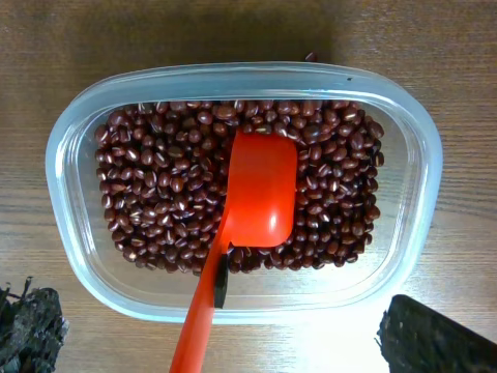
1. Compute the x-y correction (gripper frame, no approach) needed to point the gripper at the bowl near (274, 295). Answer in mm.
right by 25mm; down by 54mm
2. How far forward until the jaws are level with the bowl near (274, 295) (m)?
approximately 0.064m
